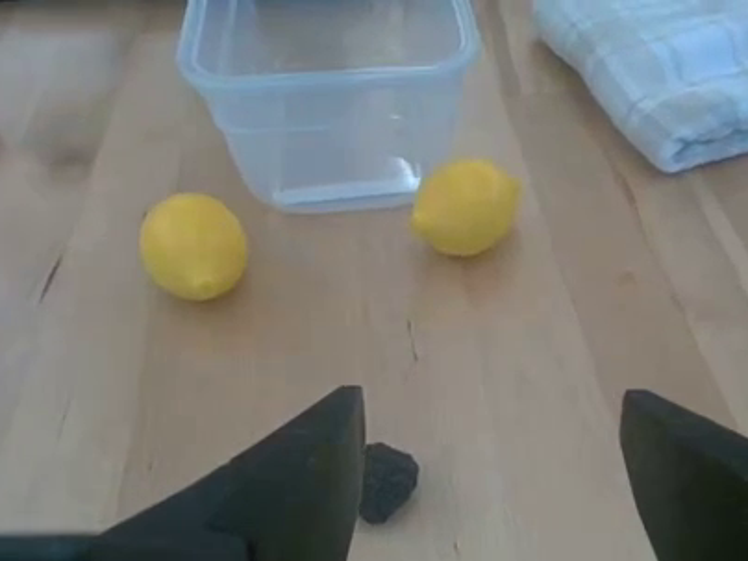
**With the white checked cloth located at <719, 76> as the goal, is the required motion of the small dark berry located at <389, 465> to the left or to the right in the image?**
Right.

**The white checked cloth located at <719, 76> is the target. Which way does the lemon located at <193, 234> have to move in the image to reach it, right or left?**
Right.

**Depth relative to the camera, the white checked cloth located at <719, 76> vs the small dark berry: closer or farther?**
Farther.

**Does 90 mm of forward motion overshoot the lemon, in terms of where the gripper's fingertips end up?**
No.

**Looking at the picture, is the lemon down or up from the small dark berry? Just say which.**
Up.

